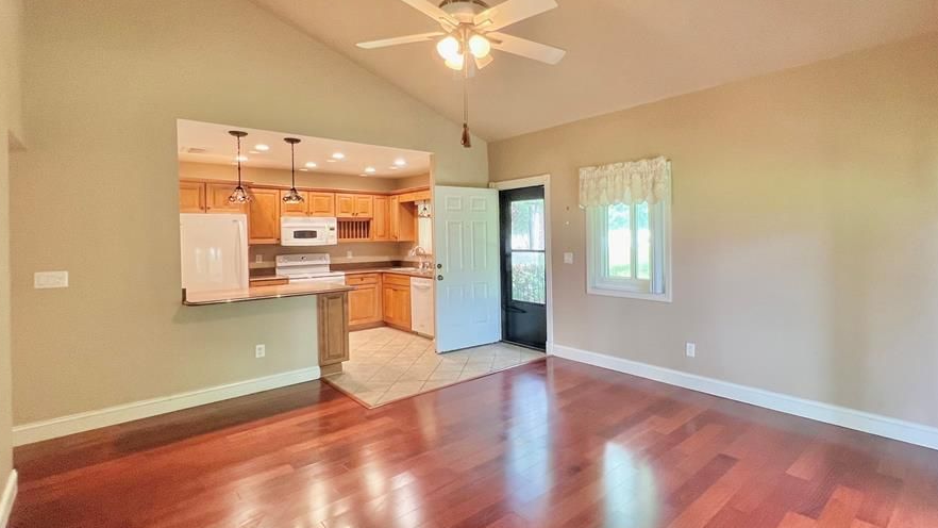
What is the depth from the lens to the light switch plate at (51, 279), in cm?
322.3
